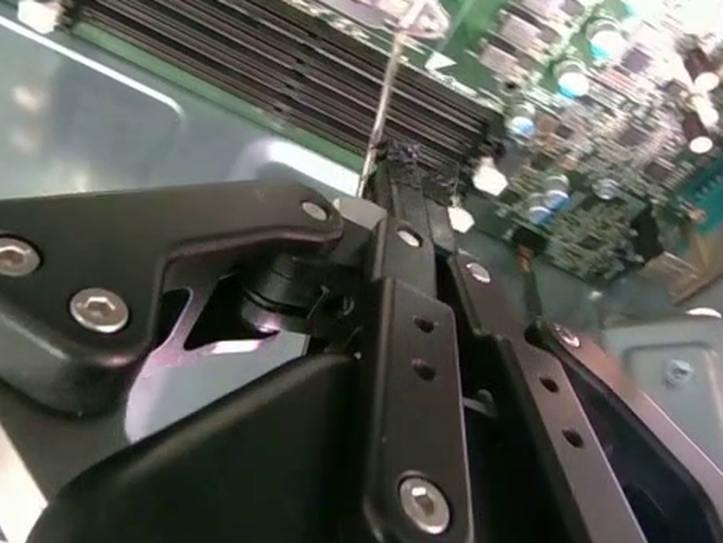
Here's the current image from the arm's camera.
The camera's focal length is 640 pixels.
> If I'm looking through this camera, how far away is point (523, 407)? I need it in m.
Estimated at 0.087m.
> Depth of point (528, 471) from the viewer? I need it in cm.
8.0cm or so.
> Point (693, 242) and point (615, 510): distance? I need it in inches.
approx 6.5in
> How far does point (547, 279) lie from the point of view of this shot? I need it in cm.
Somewhere near 24.5cm.
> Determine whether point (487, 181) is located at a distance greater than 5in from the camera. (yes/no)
Yes.
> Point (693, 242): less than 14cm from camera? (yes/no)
No.
